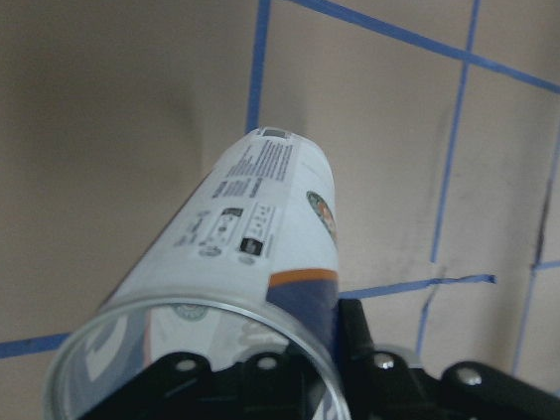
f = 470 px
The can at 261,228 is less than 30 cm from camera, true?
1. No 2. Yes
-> 2
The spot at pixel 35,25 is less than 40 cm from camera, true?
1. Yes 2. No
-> 1
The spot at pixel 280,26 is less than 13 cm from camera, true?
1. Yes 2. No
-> 2
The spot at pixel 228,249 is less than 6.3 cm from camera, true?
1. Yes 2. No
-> 2
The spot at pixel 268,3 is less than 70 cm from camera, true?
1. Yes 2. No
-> 1
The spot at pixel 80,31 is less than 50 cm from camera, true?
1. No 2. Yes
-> 2
